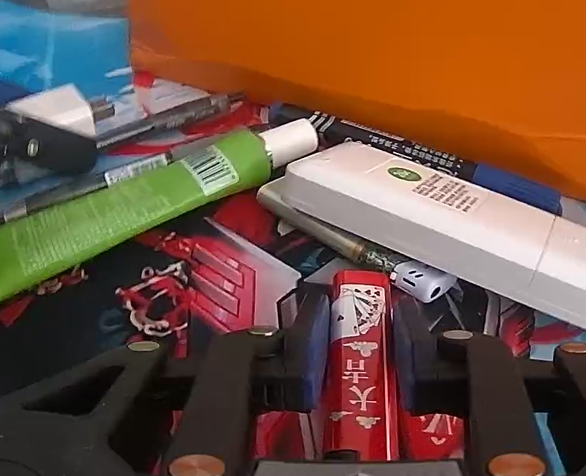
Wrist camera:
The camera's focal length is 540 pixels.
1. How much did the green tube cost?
Can't tell from the photo.
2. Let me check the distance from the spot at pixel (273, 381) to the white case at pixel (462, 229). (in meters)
0.10 m
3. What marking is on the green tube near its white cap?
There is a barcode with black lines on a white patch.
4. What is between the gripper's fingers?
A red object with Chinese characters.
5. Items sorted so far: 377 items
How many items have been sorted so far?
377 items.
